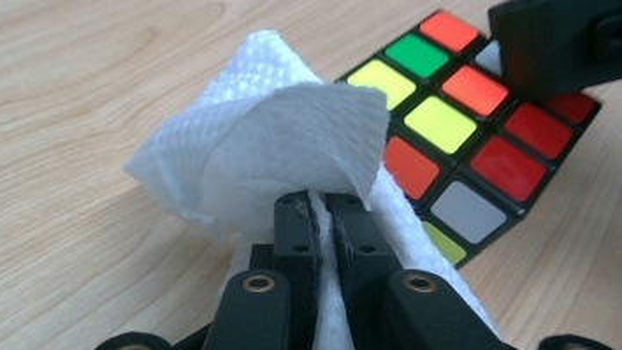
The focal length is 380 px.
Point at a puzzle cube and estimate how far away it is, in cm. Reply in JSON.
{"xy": [471, 132], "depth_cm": 9.4}
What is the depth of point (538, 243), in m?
0.147
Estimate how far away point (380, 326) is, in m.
0.070
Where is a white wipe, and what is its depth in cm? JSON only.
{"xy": [278, 145], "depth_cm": 8.2}
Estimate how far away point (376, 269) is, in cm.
6.9
